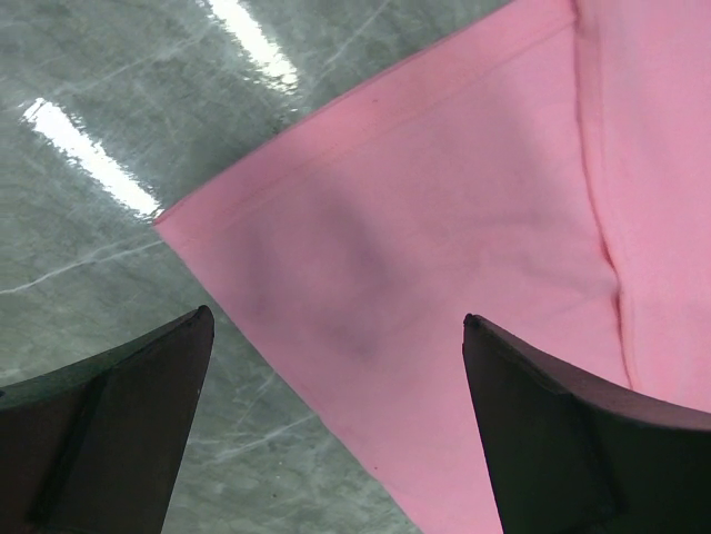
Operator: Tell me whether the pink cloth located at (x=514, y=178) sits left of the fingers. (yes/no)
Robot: No
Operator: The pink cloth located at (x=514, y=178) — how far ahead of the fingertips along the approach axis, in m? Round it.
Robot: 0.11 metres
